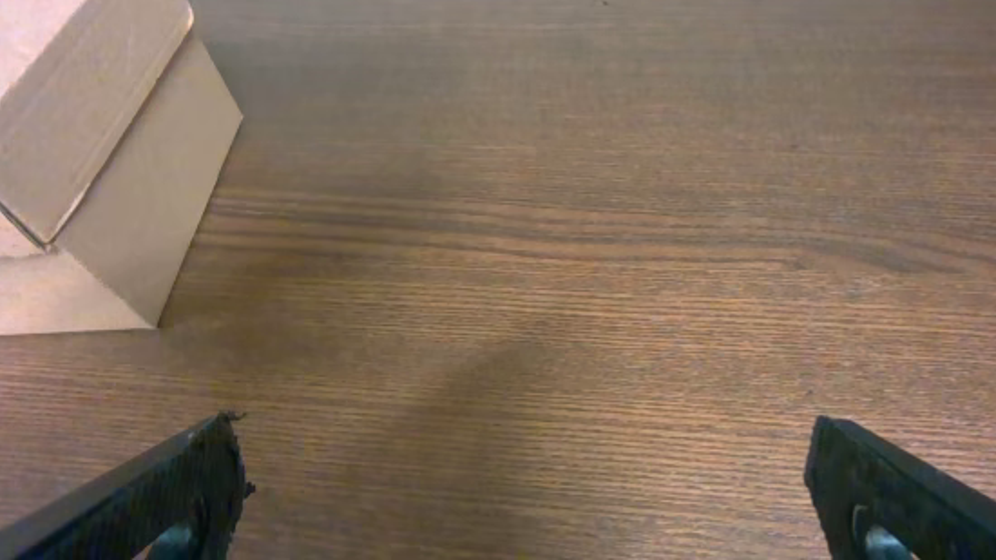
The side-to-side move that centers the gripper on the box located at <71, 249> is 16.0 centimetres left.
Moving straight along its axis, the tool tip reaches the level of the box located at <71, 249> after 10.9 centimetres.
